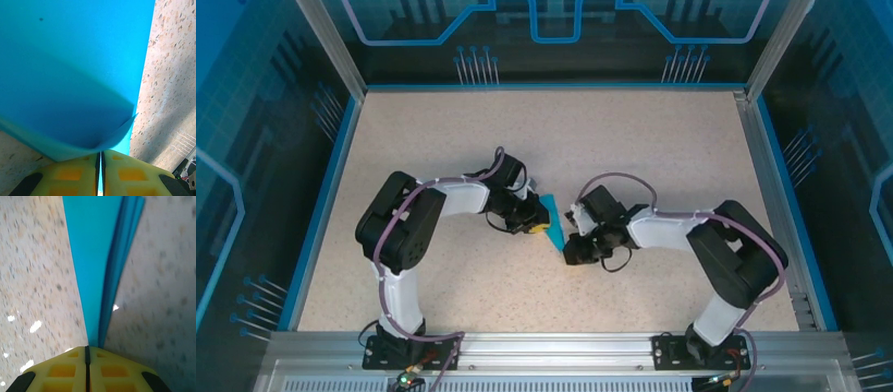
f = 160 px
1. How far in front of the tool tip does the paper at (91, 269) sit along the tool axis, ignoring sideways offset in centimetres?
0.9 cm
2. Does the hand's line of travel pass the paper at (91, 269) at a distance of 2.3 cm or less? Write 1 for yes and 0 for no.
0
